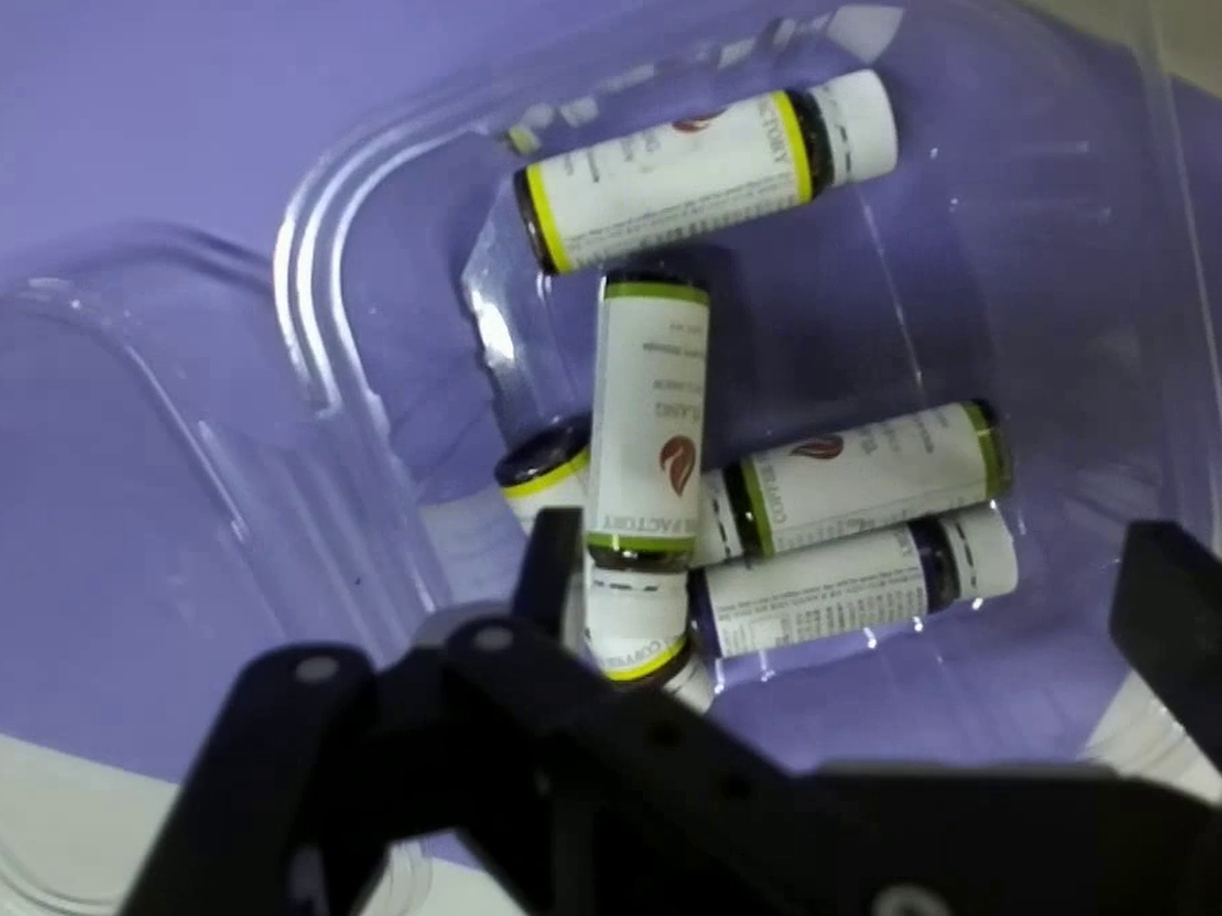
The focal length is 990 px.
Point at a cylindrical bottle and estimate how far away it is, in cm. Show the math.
Position in the image: (643, 191)
Opposite edges: (527, 225), (892, 116)
Size in the image = √((892 − 527)² + (225 − 116)²) = 381 px
Actual size ≈ 7.8 cm
Depth = focal length × actual size / size in the image = 990 × 7.8 / 381 = 20.3 cm
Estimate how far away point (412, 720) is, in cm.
11.0
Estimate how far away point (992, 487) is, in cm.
22.6
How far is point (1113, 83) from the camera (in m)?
0.222
